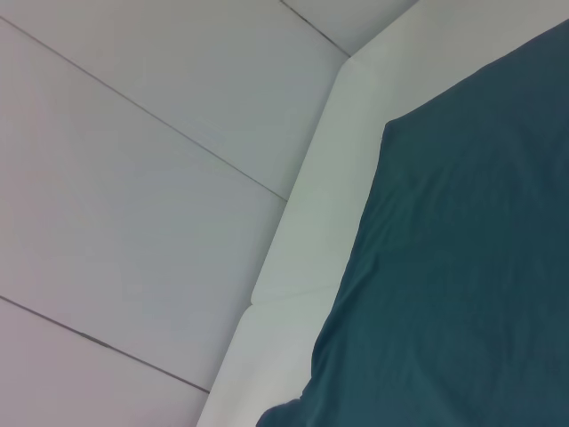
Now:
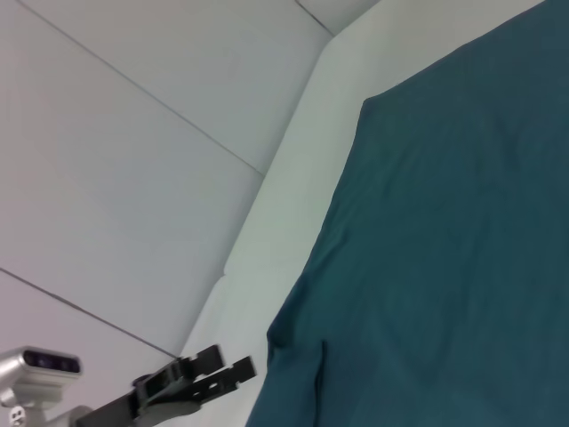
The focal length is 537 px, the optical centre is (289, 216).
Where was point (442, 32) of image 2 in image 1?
[463, 50]
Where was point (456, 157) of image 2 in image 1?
[490, 179]
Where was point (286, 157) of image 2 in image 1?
[308, 182]
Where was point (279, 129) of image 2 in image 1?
[299, 153]
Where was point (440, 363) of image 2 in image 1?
[492, 401]
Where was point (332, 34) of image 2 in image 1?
[347, 55]
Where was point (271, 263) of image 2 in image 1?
[300, 292]
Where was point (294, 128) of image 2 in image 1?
[314, 151]
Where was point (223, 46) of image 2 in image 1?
[239, 74]
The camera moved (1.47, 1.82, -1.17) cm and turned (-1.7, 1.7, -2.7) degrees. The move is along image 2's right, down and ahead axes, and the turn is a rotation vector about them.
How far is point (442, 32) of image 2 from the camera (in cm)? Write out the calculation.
In image 1: (463, 50)
Lens distortion: small
Without the rotation = (463, 50) rotated by (1.7, -1.7, 2.7) degrees = (455, 42)
Parallax in x = 455 - 442 = 13 px
Pixels from centre = 455 - 289 = 166 px
Depth = (focal length × move right - pixels from centre × move ahead) / parallax = (537 × 1.47 - 166 × (-1.17)) / 13 = (789.39 - (-194.22)) / 13 = 983.61 / 13 = 75.7 cm
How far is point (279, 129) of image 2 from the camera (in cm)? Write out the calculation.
In image 1: (299, 153)
Lens distortion: small
Without the rotation = (299, 153) rotated by (1.7, -1.7, 2.7) degrees = (286, 137)
Parallax in y = 137 - 129 = 8 px, too small to triangulate
Estimated depth ≈ 108.3 cm
